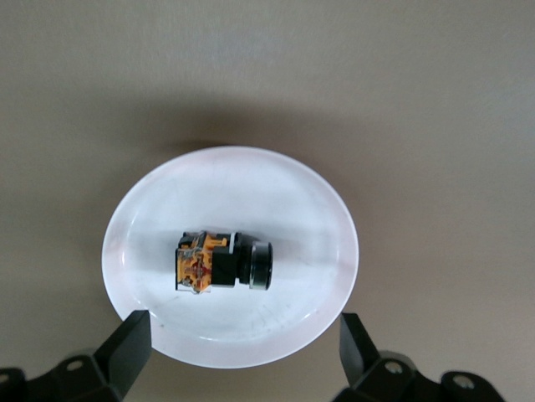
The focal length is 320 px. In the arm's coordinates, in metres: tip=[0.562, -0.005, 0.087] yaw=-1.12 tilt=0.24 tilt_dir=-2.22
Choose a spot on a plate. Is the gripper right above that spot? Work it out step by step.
Plate: at (259, 193)
Going straight down, the gripper lands at: (242, 256)
Gap right in the image ≈ 0.015 m
Gap up in the image ≈ 0.040 m
Image right, in the arm's axes = (cos(yaw), sin(yaw)) = (cos(-1.12), sin(-1.12)) = (0.436, -0.900)
Image up, in the arm's axes = (-sin(yaw), cos(yaw)) = (0.900, 0.436)
Move = gap right · image right + gap up · image up = 0.015 · (0.436, -0.900) + 0.040 · (0.900, 0.436) = (0.043, 0.004) m
Target = tip + move = (0.562, -0.005) + (0.043, 0.004) = (0.605, -0.001) m
Distance to move = √(0.043² + 0.004²) = 0.043 m
Lined up (within 0.02 m)? 0.043 ≥ 0.02, so no
